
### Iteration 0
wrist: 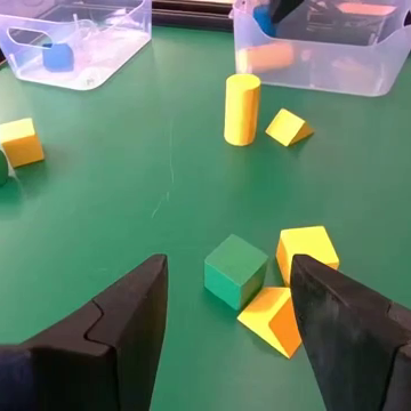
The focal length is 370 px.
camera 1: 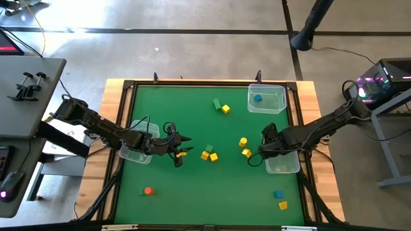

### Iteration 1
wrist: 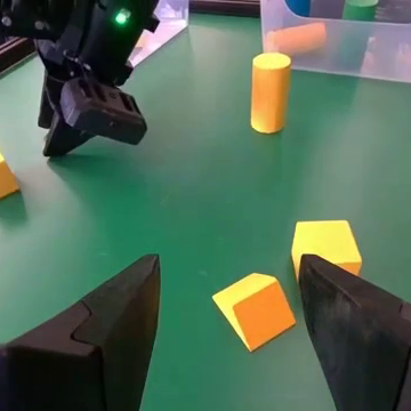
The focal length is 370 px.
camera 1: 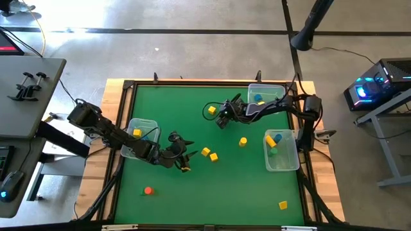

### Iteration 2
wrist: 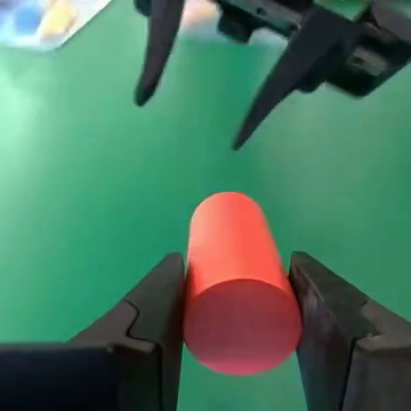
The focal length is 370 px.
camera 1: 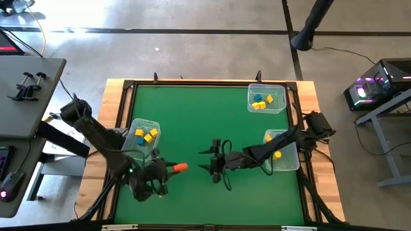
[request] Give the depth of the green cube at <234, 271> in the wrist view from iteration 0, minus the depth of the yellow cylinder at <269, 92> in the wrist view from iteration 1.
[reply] -79 mm
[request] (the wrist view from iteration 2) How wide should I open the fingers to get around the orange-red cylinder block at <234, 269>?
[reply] 25 mm
